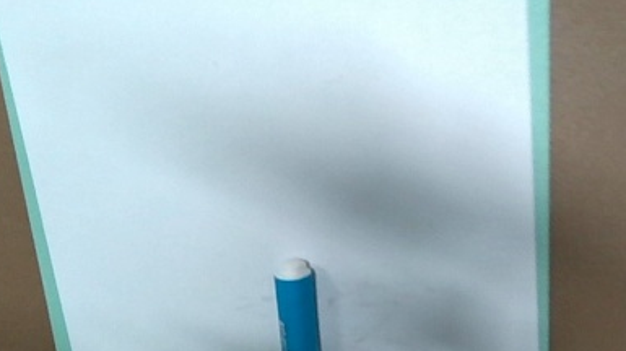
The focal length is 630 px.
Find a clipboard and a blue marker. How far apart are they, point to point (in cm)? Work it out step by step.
Clipboard: pixel (265, 67), depth ≈ 25.1 cm
Blue marker: pixel (293, 280), depth ≈ 26.0 cm
Gap in the image plane ≈ 8.6 cm
Depth gap = 26.0 − 25.1 = 0.9 cm
Distance = √(gap in the image plane² + depth gap²) = √(8.6² + 0.9²) = 8.6 cm
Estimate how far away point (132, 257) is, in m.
0.274
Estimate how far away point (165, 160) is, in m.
0.262
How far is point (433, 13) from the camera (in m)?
0.244
